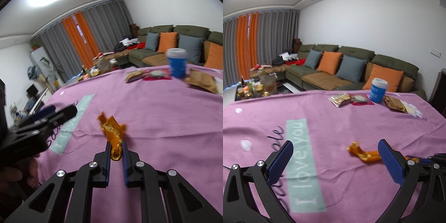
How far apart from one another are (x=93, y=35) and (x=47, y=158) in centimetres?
379.1

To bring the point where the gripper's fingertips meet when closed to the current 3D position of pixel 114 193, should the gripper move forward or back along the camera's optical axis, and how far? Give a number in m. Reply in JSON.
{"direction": "back", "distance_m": 0.022}

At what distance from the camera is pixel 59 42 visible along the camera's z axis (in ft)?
8.953

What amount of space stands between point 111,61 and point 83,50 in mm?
2432

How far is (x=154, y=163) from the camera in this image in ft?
0.381

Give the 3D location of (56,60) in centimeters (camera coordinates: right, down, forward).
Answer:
(-198.2, -187.8, 309.9)

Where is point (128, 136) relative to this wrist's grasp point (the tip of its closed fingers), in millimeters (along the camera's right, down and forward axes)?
(21, -5, 38)

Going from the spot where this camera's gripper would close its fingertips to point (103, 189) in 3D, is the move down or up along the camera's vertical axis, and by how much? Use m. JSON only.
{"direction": "down", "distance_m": 0.058}

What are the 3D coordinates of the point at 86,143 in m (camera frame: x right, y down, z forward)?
(-0.047, 0.058, 0.185)

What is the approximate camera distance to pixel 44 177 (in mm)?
150

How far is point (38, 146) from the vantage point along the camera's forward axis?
8.0 centimetres

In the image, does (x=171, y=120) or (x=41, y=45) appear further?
(x=41, y=45)

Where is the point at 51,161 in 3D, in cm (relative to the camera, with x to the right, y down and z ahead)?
(-13.0, 10.3, 17.7)

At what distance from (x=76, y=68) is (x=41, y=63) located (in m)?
1.339

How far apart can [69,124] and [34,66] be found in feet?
11.192

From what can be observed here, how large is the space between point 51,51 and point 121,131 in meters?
4.086

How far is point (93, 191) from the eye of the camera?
114 millimetres

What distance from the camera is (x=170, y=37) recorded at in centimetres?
111.5

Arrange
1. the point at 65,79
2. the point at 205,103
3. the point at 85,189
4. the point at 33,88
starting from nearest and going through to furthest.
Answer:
the point at 85,189
the point at 205,103
the point at 33,88
the point at 65,79

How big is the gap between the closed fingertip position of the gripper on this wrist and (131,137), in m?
0.043

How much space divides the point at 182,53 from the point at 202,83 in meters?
0.088

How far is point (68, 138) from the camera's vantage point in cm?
21.3

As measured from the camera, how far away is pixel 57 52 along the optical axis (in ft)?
9.655

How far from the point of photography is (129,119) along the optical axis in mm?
190

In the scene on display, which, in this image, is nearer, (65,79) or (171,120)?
(171,120)

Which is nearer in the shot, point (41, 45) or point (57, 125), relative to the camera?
point (57, 125)

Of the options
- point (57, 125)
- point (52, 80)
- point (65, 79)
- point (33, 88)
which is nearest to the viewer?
point (57, 125)
